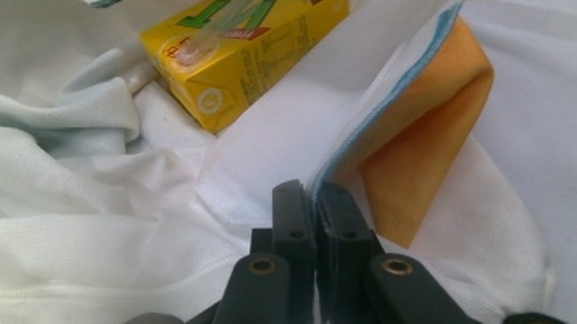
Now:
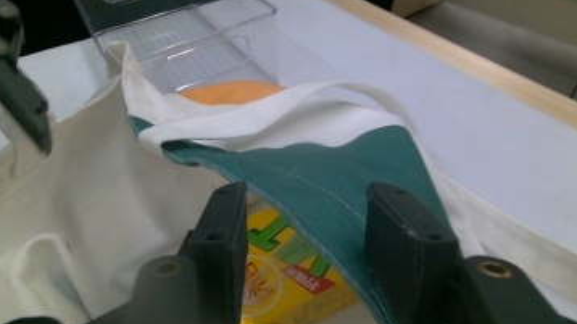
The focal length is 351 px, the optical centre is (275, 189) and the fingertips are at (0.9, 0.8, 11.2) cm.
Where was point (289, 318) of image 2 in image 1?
[233, 80]
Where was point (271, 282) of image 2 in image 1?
[207, 45]
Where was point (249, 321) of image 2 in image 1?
[189, 74]
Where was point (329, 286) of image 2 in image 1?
[265, 31]
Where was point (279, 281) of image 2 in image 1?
[216, 43]
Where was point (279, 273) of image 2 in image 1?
[215, 38]
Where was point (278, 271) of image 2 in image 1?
[213, 37]
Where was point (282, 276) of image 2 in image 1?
[219, 39]
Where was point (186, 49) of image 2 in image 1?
out of view
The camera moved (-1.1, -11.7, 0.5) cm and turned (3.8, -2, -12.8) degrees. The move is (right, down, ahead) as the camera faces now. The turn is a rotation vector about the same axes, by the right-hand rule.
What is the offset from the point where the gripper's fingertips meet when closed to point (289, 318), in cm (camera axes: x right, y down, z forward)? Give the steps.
In image 1: (233, 80)
Lens distortion: small
With the camera's turn undone = (233, 80) rotated by (-3.8, 2, 12.8) degrees = (268, 100)
Parallax in y = 100 − 318 = -218 px
Pixels from centre = 100 − 189 = -89 px
Depth = (focal length × move down − pixels from centre × move ahead) / parallax = (351 × (-11.7) − (-89) × 0.5) / (-218) = (-4106.7 − (-44.5)) / (-218) = -4062.2 / (-218) = 18.6 cm
Right of the camera = (x − centre x) × depth / focal length = (289 − 275) × 18.6 / 351 = 0.7 cm
Down from the camera = (y − centre y) × depth / focal length = (318 − 189) × 18.6 / 351 = 6.8 cm
From the fingertips = (right, down, depth) − fingertips = (0.7, 6.8, 18.6) − (0.9, 0.8, 11.2) = (-0.2, 6.0, 7.4) cm
Between the fingers? no
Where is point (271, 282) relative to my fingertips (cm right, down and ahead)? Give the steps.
In image 1: (207, 45)
Lens distortion: small
With the camera's turn undone = (207, 45) rotated by (-3.8, 2, 12.8) degrees = (251, 62)
Parallax in y = 62 − 282 = -220 px
Pixels from centre = 62 − 189 = -127 px
Depth = (focal length × move down − pixels from centre × move ahead) / parallax = (351 × (-11.7) − (-127) × 0.5) / (-220) = (-4106.7 − (-63.5)) / (-220) = -4043.2 / (-220) = 18.4 cm
Right of the camera = (x − centre x) × depth / focal length = (271 − 275) × 18.4 / 351 = -0.2 cm
Down from the camera = (y − centre y) × depth / focal length = (282 − 189) × 18.4 / 351 = 4.9 cm
From the fingertips = (right, down, depth) − fingertips = (-0.2, 4.9, 18.4) − (0.9, 0.8, 11.2) = (-1.1, 4.1, 7.2) cm
Between the fingers? no
